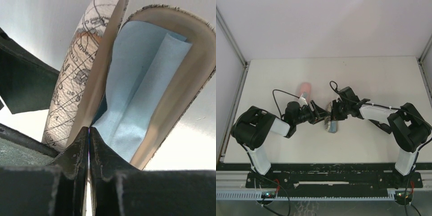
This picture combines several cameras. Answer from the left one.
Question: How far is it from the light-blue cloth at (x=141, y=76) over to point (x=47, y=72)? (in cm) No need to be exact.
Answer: About 7 cm.

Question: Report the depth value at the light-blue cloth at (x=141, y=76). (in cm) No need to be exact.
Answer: 13 cm.

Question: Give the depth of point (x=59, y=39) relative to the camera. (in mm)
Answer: I'd say 183 mm.

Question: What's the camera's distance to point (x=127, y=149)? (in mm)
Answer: Somewhere near 152 mm.

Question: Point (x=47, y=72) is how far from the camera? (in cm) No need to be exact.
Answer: Somewhere near 14 cm.

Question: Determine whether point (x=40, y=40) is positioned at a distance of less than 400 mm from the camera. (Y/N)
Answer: Y.

